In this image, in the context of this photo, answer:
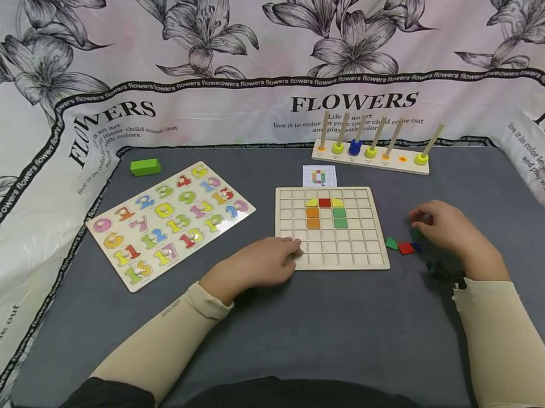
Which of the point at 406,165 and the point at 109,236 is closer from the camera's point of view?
the point at 109,236

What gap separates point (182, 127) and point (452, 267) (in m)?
0.678

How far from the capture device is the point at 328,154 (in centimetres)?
70.5

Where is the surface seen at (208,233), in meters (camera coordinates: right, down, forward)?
(-0.134, 0.069, 0.588)

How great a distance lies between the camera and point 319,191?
644 millimetres

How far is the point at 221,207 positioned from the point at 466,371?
54.4cm

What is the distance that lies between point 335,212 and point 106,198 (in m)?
0.535

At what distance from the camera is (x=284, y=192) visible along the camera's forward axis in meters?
0.648

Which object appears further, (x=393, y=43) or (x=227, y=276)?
(x=393, y=43)

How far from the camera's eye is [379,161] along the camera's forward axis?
68.5 cm

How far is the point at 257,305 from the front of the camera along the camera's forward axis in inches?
19.75

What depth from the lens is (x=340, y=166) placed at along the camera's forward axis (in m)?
0.683

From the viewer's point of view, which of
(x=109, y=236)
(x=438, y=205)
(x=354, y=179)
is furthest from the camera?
(x=354, y=179)

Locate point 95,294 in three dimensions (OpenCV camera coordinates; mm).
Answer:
(-326, 186, 521)

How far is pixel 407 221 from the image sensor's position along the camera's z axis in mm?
573

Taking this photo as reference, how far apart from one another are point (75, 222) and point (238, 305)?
38.1cm

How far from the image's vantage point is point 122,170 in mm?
719

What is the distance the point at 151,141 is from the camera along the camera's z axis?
74.2cm

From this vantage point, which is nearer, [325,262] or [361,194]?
[325,262]

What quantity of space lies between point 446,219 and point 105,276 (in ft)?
2.110

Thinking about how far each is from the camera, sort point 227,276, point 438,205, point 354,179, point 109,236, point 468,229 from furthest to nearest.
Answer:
point 354,179 > point 109,236 > point 438,205 > point 468,229 > point 227,276

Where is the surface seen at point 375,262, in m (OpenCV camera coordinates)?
(0.203, 0.129, 0.534)

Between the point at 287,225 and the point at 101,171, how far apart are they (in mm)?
441
